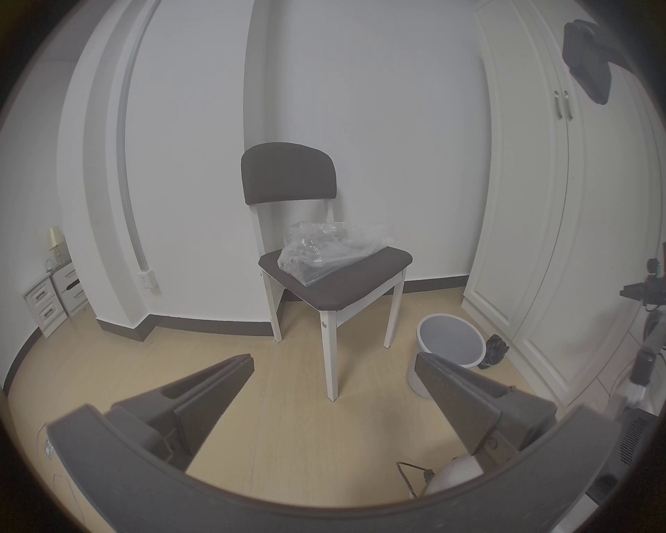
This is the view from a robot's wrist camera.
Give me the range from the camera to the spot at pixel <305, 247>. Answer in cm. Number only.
41.0
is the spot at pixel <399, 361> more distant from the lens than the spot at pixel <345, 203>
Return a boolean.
False
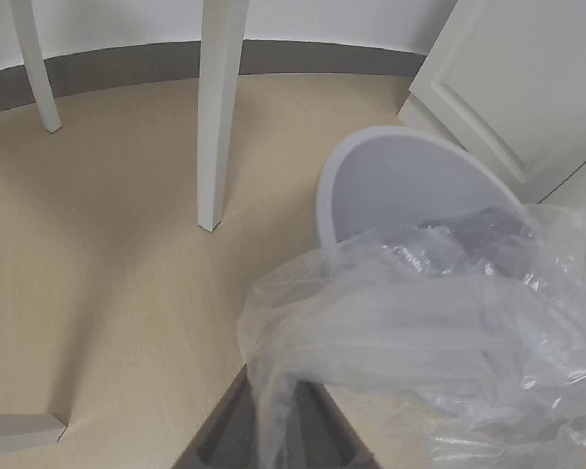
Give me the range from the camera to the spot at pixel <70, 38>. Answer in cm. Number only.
37.3
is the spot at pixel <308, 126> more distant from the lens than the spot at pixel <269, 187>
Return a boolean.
True
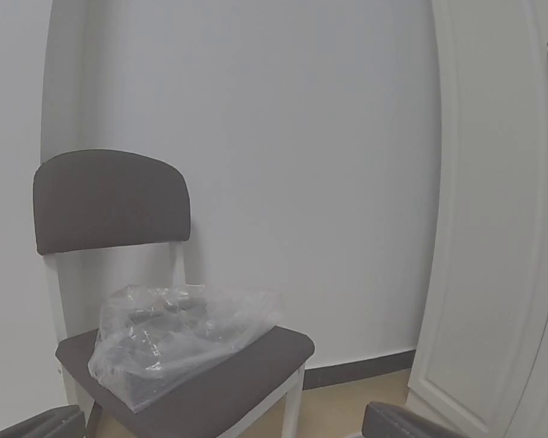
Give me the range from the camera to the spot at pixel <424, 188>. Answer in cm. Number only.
117.5
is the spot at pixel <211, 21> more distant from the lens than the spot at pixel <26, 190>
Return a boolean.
True
